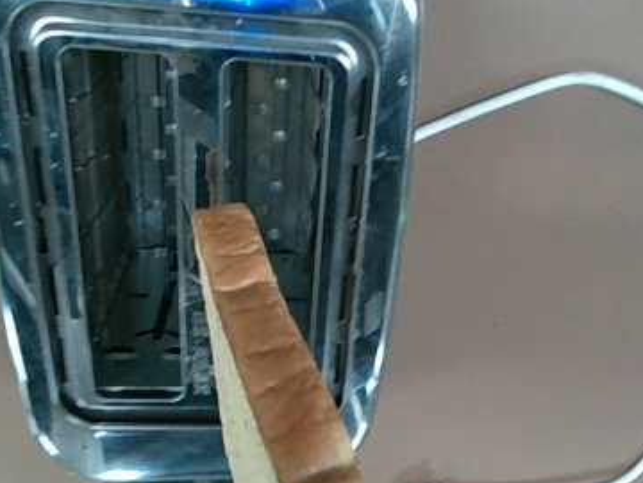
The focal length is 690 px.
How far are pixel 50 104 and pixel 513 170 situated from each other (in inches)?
11.86

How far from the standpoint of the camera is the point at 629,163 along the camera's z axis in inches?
17.86

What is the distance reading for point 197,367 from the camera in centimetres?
28.5

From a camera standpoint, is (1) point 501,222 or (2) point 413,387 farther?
(2) point 413,387

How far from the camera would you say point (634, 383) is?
52.7 centimetres

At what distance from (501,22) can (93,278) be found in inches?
10.91

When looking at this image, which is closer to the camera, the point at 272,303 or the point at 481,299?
the point at 272,303

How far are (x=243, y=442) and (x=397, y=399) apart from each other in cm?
35.6

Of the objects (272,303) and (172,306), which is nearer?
(272,303)

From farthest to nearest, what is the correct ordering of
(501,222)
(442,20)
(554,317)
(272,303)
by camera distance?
(554,317) > (501,222) > (442,20) > (272,303)

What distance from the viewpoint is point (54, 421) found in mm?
288

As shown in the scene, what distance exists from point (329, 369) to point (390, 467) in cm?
28.7

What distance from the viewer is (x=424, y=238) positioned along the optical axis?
1.523ft

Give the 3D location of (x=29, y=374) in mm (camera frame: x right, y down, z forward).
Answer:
(-117, 54, 281)

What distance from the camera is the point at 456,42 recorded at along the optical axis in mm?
416

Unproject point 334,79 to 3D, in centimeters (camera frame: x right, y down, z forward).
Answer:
(0.5, -5.5, 24.4)

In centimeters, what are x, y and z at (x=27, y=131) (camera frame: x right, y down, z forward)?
(-9.8, -3.6, 24.1)

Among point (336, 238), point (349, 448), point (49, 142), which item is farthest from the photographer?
point (336, 238)

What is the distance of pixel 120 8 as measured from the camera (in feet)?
0.745

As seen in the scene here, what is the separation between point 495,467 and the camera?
55.2 centimetres

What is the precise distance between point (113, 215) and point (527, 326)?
1.044 feet

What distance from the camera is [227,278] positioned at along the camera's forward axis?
0.596 feet

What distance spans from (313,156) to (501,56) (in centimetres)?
20.8
